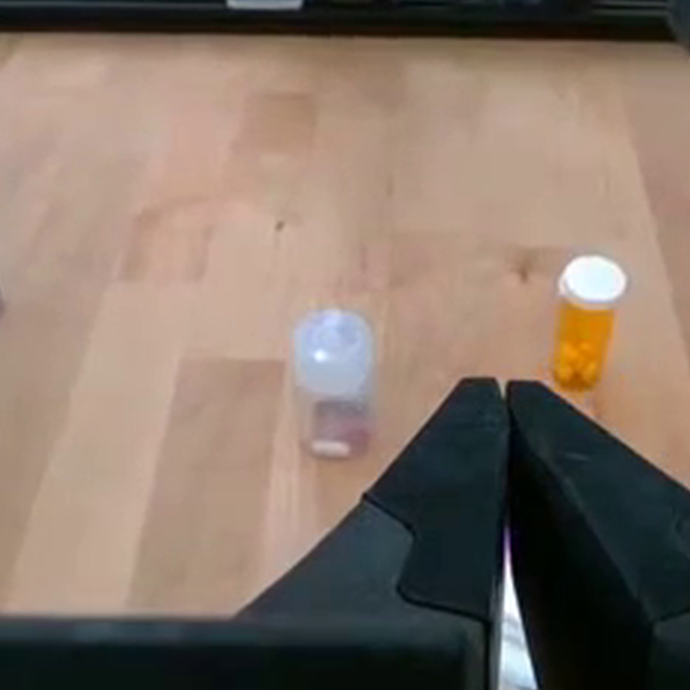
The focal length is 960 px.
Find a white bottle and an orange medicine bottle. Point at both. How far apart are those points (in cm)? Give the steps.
White bottle: pixel (331, 364), depth ~ 37.2 cm
Orange medicine bottle: pixel (594, 281), depth ~ 39.4 cm
Offset across the image ~ 11.1 cm
Depth offset = 39.4 - 37.2 = 2.2 cm
Straight-line distance = sqrt(offset across the image**2 + depth offset**2) = sqrt(11.1**2 + 2.2**2) = 11.3 cm
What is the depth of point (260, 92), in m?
0.592
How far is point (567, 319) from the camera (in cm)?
40.3
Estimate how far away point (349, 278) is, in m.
0.477
